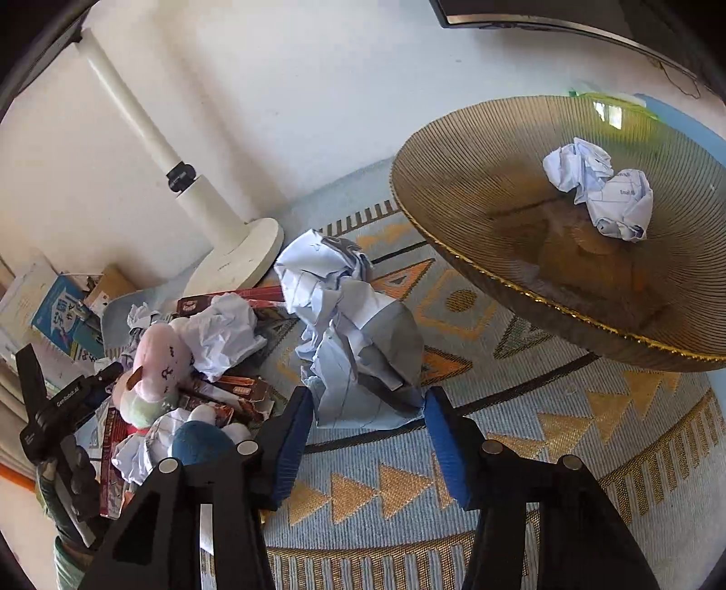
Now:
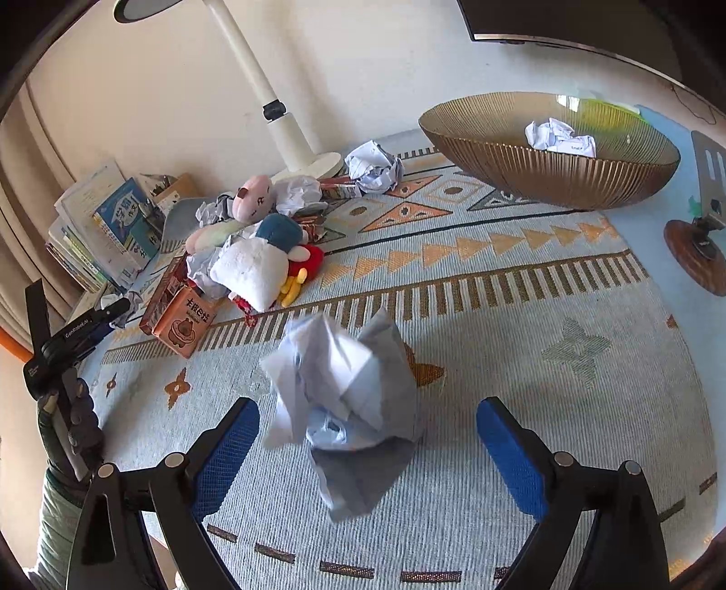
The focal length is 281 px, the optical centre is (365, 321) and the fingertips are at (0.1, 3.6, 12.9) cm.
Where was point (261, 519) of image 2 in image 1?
out of view
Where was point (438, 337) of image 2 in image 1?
out of view
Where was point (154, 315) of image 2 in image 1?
[111, 503]
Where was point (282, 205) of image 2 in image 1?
[201, 364]
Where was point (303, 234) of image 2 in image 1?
[239, 435]
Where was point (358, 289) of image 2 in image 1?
[344, 542]
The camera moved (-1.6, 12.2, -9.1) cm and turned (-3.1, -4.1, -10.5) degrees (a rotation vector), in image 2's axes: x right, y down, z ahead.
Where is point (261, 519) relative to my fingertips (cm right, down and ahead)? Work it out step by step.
In image 1: out of view, so can't triangulate
Depth ≈ 11.8 cm
Right of the camera ≈ -5.7 cm
Down from the camera ≈ 10.9 cm
From the fingertips = (right, down, depth) - fingertips = (-5.7, 10.9, 11.8) - (0.1, 3.6, 12.9) = (-5.8, 7.3, -1.1) cm
Between the fingers? no
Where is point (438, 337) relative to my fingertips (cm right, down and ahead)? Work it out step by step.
In image 1: out of view, so can't triangulate
Depth ≈ 15.6 cm
Right of the camera = (x - centre x) · depth / focal length = (438 - 365) · 15.6 / 281 = 4.1 cm
Down from the camera = (y - centre y) · depth / focal length = (337 - 321) · 15.6 / 281 = 0.9 cm
From the fingertips = (right, down, depth) - fingertips = (4.1, 0.9, 15.6) - (0.1, 3.6, 12.9) = (4.0, -2.7, 2.7) cm
Between the fingers? no
